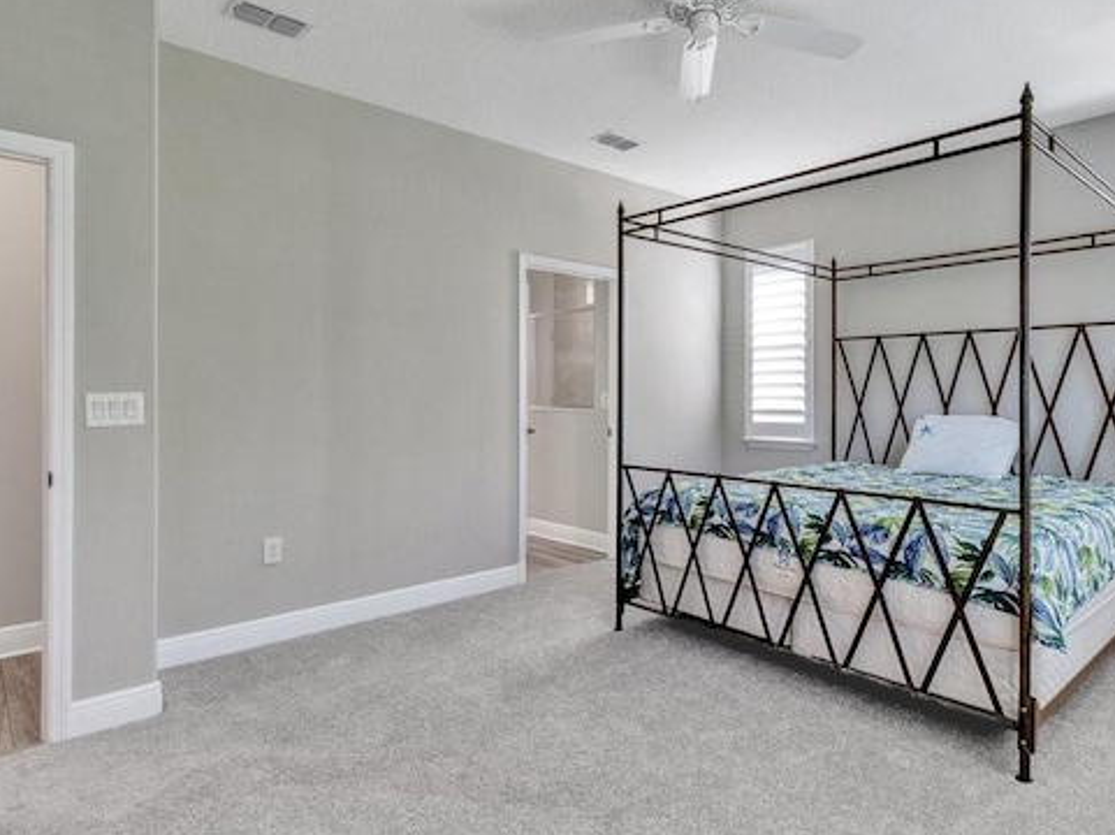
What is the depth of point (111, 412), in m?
2.598
